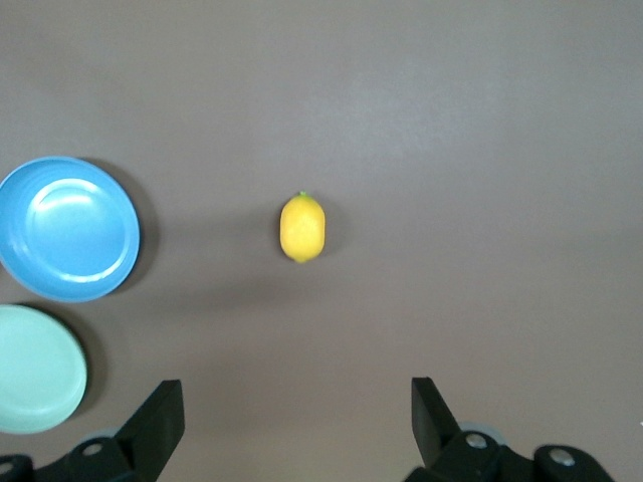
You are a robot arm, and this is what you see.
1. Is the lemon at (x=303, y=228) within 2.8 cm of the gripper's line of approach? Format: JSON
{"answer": false}
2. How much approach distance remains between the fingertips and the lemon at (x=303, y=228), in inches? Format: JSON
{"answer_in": 13.3}
